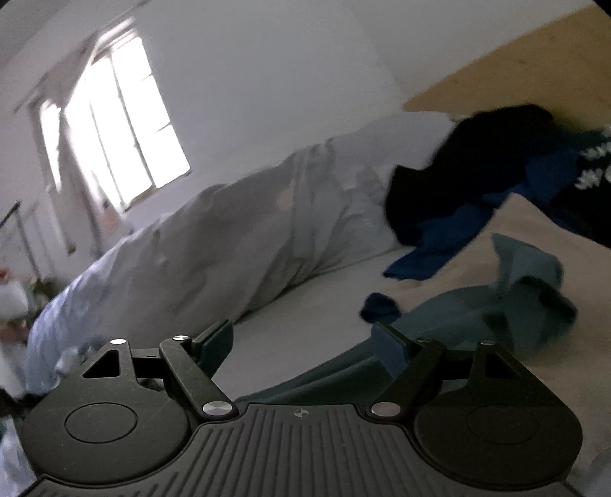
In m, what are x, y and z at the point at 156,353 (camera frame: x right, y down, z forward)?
(-0.050, 0.032, 0.084)

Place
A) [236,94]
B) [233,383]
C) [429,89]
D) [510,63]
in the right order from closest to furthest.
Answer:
[233,383] < [510,63] < [429,89] < [236,94]

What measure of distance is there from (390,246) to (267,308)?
298 mm

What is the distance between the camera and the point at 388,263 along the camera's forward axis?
559 mm

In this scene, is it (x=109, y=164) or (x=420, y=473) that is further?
(x=109, y=164)

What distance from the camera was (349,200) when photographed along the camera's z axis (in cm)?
65.5

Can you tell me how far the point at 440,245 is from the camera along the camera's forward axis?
1.469 feet

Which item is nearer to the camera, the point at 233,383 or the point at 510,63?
the point at 233,383

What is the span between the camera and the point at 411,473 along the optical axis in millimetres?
38

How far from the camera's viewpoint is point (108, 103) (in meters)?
1.139

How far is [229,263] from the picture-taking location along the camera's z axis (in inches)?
24.75

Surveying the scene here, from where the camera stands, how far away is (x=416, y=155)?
23.81 inches

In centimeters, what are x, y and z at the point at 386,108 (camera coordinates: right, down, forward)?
(38.6, -70.8, 117.8)

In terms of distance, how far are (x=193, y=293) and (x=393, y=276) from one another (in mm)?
425

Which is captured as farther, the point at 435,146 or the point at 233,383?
the point at 435,146

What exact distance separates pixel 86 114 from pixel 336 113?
54.24 inches

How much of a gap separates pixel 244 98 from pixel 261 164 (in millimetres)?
332

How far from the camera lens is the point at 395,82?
1.154 metres

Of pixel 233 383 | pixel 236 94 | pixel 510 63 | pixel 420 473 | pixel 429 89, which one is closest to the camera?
pixel 420 473

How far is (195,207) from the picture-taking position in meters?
0.664

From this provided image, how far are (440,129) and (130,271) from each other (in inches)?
33.54

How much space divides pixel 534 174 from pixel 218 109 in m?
1.238

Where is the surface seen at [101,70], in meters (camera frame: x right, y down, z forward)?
(-1.187, -1.106, 1.083)
